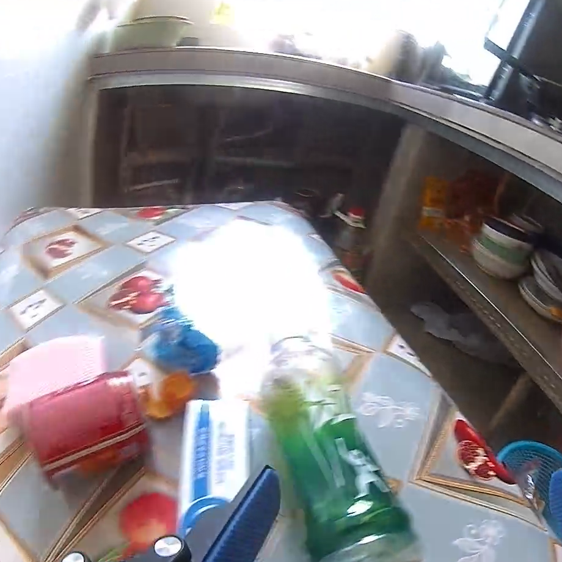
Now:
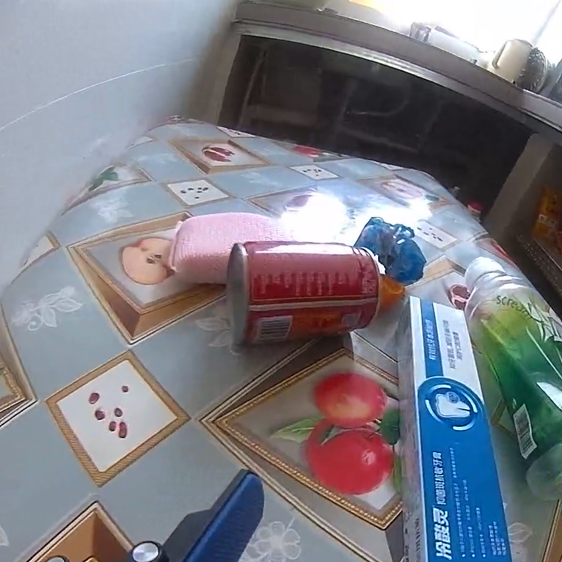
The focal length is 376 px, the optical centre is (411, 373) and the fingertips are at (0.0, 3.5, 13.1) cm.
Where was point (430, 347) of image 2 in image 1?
[200, 462]
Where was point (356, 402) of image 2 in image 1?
[153, 524]
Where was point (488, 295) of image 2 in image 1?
[268, 378]
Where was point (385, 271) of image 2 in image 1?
[176, 370]
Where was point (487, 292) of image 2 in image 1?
[269, 372]
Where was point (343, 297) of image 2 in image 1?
[110, 436]
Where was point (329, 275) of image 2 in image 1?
[91, 422]
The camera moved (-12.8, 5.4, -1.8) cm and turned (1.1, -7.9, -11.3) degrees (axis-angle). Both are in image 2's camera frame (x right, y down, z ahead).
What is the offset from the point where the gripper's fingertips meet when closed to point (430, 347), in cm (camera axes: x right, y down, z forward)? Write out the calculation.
In image 1: (200, 462)
Lens distortion: too large to triangulate
Estimated depth ~ 24.6 cm
Right of the camera = (x - centre x) * depth / focal length = (430 - 411) * 24.6 / 376 = 1.2 cm
Down from the camera = (y - centre y) * depth / focal length = (347 - 373) * 24.6 / 376 = -1.7 cm
From the fingertips = (right, down, depth) - fingertips = (1.2, -1.7, 24.6) - (0.0, 3.5, 13.1) = (1.2, -5.2, 11.5) cm
Between the fingers? no
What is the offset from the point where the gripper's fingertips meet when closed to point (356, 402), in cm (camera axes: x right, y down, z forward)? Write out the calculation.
In image 1: (153, 524)
Lens distortion: too large to triangulate
Estimated depth ~ 23.6 cm
Right of the camera = (x - centre x) * depth / focal length = (356 - 411) * 23.6 / 376 = -3.5 cm
Down from the camera = (y - centre y) * depth / focal length = (402 - 373) * 23.6 / 376 = 1.8 cm
From the fingertips = (right, down, depth) - fingertips = (-3.5, 1.8, 23.6) - (0.0, 3.5, 13.1) = (-3.5, -1.7, 10.5) cm
Between the fingers? no
